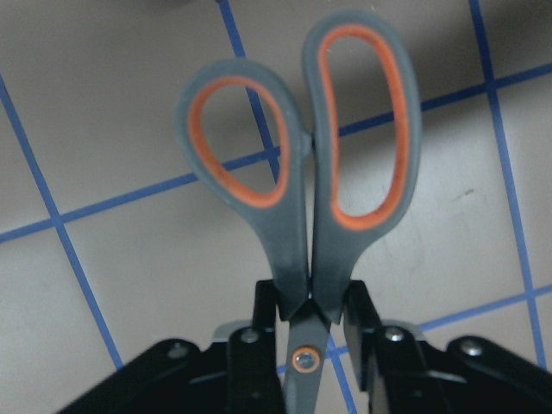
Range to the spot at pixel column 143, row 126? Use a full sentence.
Seen from the camera, the spot at pixel column 143, row 126 lies at a depth of 41.5 cm.
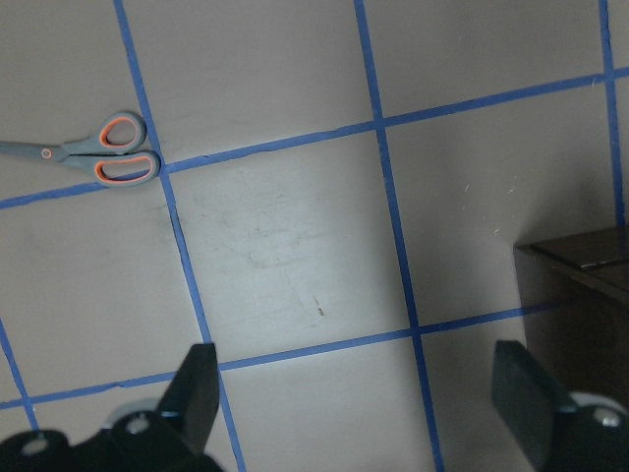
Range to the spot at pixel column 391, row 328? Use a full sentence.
Seen from the camera, the spot at pixel column 391, row 328 lies at a depth of 51.4 cm.
